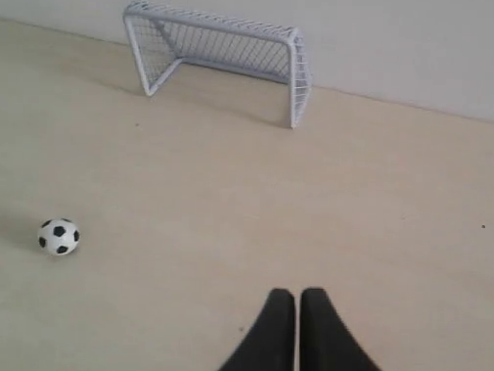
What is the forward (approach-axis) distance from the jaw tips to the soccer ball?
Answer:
about 0.304 m
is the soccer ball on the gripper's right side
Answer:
no
